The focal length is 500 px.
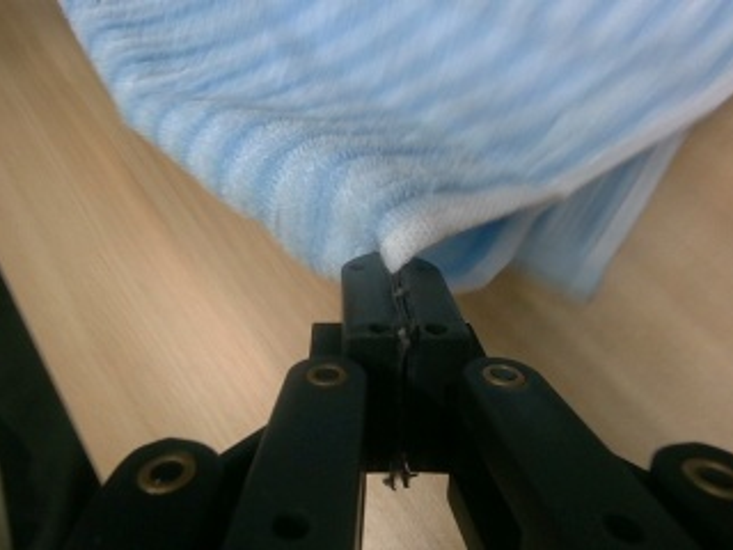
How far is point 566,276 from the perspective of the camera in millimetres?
177

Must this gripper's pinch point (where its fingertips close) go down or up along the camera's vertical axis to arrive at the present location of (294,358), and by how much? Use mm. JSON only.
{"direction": "down", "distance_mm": 25}

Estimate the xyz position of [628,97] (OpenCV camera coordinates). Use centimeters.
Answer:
(9.6, -6.5, 18.7)

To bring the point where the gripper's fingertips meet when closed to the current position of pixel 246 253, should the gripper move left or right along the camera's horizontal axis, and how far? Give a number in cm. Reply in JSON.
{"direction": "left", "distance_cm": 5.2}

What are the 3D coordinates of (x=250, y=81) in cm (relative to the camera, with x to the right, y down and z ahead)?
(-5.1, -8.5, 21.6)

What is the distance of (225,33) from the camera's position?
226 millimetres

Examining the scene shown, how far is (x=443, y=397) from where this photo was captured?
0.081 m

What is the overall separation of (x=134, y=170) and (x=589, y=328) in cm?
20.5

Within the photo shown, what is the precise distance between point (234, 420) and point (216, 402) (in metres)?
0.011

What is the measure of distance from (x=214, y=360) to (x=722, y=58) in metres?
0.219

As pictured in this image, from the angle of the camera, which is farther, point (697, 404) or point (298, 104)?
point (298, 104)

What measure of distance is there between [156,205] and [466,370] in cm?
18.8

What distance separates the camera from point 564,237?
181mm

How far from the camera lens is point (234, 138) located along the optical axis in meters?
0.173

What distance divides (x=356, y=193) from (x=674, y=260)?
11.1cm

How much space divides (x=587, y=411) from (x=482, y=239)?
64 millimetres

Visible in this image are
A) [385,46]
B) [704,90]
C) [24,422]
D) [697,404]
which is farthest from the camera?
[24,422]

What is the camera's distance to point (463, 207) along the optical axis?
0.455 feet

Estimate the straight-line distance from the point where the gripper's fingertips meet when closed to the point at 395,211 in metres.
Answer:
0.028

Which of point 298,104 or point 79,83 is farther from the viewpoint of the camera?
point 79,83

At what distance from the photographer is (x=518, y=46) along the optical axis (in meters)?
0.202

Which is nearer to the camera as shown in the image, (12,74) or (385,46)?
(385,46)

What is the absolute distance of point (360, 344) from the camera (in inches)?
3.13

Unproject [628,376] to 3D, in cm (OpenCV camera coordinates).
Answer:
(8.3, 3.3, 16.4)

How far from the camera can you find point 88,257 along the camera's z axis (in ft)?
0.723

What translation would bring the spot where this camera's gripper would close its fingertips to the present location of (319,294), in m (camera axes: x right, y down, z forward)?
(-0.020, 0.001, 0.080)

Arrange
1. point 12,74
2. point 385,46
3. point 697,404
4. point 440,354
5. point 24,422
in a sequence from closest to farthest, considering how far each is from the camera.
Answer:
point 440,354
point 697,404
point 385,46
point 24,422
point 12,74
